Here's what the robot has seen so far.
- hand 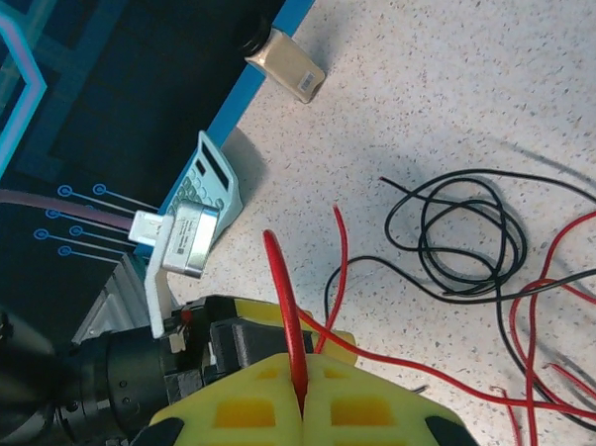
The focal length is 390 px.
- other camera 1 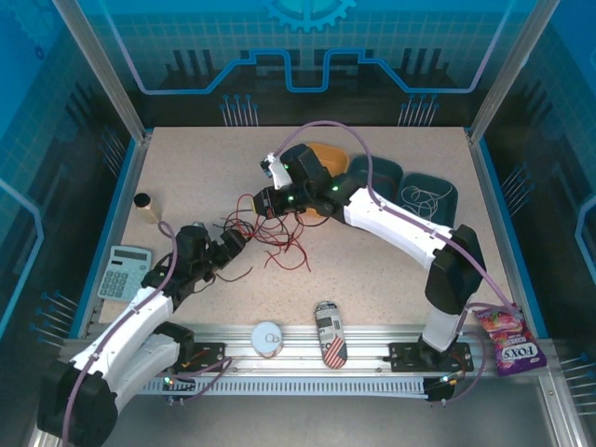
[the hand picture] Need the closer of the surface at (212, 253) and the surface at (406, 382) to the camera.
surface at (406, 382)

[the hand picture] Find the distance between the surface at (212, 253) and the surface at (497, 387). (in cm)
34.2

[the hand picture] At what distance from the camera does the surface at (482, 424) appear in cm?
26.3

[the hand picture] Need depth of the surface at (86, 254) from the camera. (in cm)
58.7

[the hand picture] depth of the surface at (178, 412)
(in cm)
6.5

